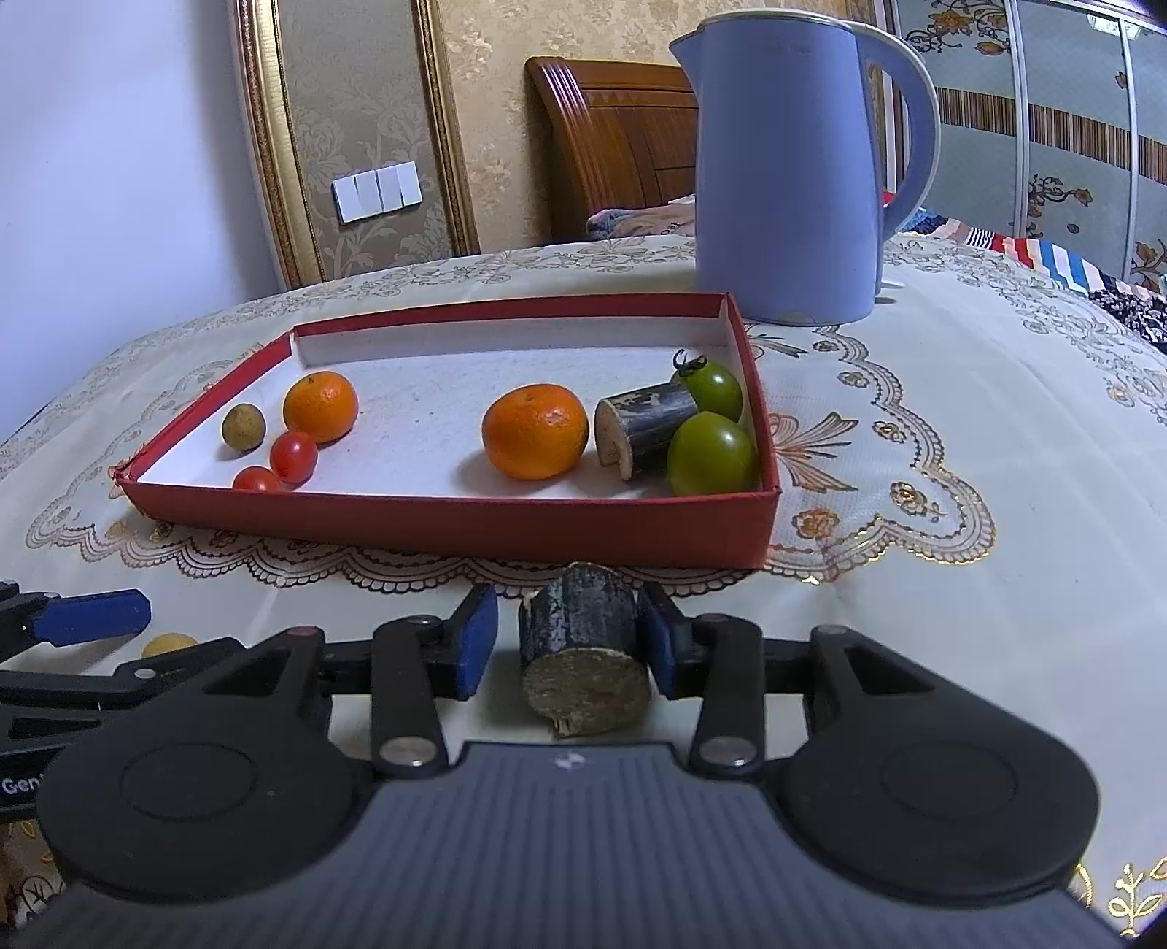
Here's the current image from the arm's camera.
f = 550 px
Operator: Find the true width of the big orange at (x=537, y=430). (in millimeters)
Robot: It's about 43 millimeters across.
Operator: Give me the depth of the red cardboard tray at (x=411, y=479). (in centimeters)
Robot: 24.1 centimeters.
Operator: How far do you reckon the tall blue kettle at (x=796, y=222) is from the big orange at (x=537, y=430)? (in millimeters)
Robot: About 247 millimeters, straight-line.
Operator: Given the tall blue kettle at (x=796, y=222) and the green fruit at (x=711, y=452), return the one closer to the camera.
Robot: The green fruit is closer to the camera.
